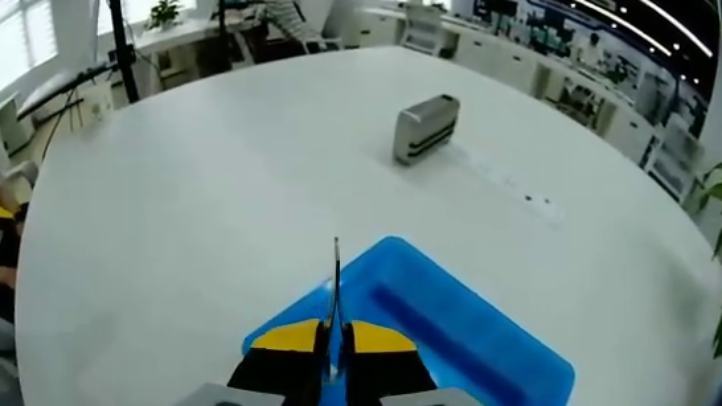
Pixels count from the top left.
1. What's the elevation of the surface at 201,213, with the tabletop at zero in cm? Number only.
0
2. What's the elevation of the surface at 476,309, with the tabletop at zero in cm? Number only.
5
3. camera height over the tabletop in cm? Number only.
19
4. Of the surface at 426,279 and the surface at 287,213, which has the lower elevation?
surface at 287,213
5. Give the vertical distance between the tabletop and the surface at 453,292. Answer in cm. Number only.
5
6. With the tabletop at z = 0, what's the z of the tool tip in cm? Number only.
6
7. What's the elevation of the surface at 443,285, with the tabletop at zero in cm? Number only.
5
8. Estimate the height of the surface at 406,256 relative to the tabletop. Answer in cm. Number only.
5
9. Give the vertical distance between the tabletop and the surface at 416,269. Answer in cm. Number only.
5
